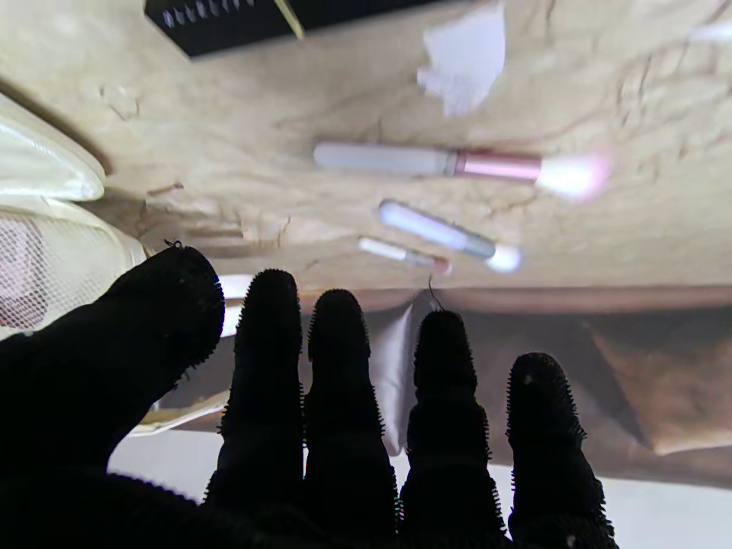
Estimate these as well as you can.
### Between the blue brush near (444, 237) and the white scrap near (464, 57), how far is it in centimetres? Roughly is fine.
17 cm

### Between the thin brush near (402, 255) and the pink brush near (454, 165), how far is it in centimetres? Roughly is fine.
18 cm

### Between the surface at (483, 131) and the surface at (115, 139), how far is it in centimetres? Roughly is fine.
18 cm

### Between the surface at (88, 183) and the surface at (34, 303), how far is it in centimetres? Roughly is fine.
9 cm

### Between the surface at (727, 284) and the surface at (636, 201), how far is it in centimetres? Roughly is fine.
33 cm

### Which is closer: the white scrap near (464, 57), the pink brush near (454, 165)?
the white scrap

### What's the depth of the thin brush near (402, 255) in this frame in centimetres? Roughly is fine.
38 cm

